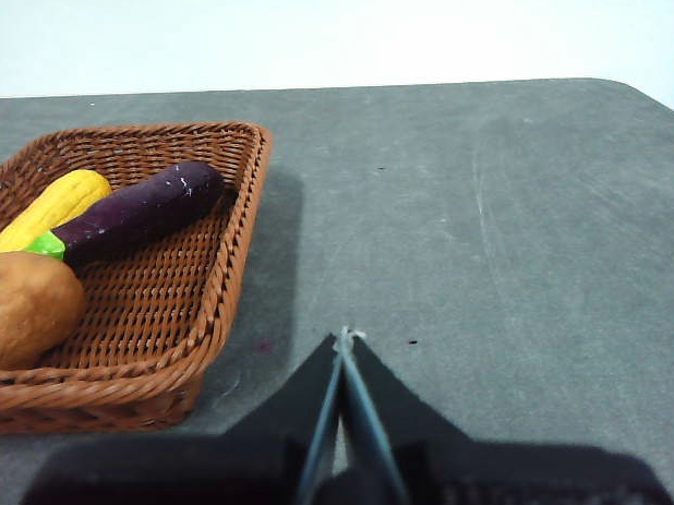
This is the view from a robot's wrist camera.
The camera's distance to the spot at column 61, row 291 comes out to 0.26 m.
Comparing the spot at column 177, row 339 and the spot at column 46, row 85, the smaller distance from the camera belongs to the spot at column 177, row 339.
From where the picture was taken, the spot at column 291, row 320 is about 0.31 m away.
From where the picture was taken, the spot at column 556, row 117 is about 0.59 m away.
